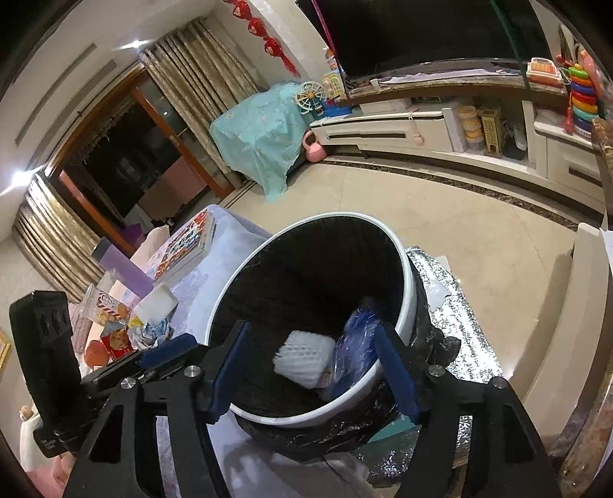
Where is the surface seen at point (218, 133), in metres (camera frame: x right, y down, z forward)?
(-0.913, -1.270, 1.941)

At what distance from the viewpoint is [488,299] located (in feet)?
1.727

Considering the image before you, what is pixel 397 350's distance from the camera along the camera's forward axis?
91 millimetres

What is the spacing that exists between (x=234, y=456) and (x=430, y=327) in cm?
18.4

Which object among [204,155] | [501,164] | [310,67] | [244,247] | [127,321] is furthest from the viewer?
[204,155]

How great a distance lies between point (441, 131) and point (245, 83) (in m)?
2.301

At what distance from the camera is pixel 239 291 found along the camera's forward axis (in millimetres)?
255

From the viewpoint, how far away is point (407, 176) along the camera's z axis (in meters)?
1.077

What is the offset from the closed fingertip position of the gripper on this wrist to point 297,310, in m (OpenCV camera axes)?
(-0.019, 0.023, 0.164)

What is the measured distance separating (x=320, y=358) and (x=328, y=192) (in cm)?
127.9

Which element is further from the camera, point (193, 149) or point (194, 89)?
point (193, 149)

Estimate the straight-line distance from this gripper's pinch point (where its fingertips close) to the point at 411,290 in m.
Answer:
0.062

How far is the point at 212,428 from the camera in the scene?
16.1cm

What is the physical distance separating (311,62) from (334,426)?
2.097 m

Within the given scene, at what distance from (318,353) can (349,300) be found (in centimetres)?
7.9

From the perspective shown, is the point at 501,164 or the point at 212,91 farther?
the point at 212,91

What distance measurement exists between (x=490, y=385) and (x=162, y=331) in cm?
36.1

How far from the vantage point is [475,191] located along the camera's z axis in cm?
77.1

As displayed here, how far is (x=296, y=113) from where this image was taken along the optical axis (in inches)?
61.33

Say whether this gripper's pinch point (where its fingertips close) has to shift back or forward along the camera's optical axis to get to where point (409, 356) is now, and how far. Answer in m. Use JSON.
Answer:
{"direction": "back", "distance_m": 0.044}

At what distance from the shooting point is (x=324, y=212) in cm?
127.8

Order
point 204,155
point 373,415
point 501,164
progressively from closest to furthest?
point 373,415
point 501,164
point 204,155

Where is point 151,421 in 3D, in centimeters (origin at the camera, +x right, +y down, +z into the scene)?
(-6.0, 6.0, 5.8)

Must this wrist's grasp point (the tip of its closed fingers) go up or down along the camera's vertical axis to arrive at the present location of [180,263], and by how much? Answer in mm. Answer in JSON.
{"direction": "up", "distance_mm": 35}

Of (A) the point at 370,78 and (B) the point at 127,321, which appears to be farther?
(A) the point at 370,78

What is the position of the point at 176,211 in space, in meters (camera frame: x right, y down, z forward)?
(-2.185, -0.833, 3.311)

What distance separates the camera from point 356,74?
3.336 ft
